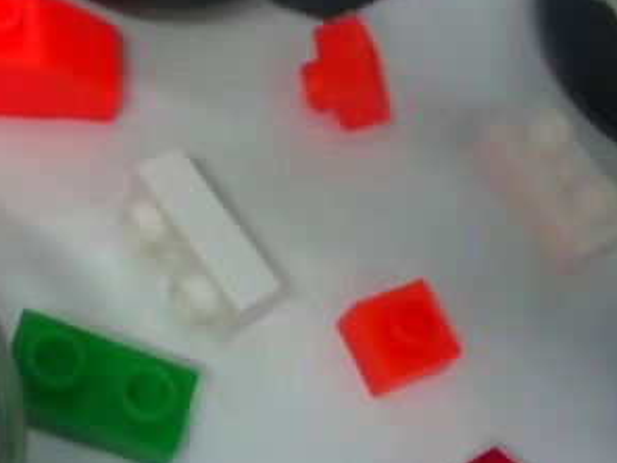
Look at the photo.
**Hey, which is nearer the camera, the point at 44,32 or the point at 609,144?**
The point at 44,32.

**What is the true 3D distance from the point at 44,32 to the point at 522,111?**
About 9.6 cm.

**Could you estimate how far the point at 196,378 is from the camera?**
About 20.9 cm.

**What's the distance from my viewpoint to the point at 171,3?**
About 23.4 cm.

